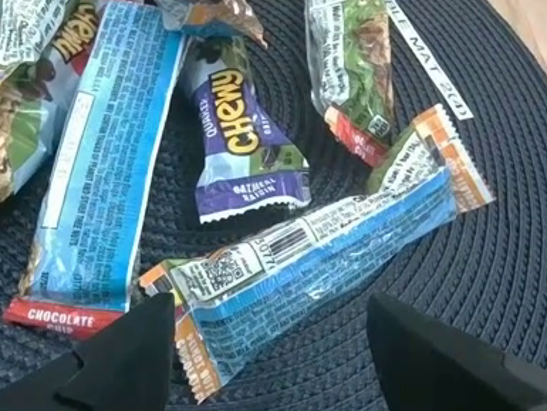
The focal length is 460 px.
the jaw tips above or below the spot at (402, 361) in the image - Above.
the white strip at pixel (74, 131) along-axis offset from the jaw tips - 4 centimeters.
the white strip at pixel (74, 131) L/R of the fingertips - Left.
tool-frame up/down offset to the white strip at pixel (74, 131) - Up 4 centimeters.
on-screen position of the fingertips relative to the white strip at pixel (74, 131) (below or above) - Below.
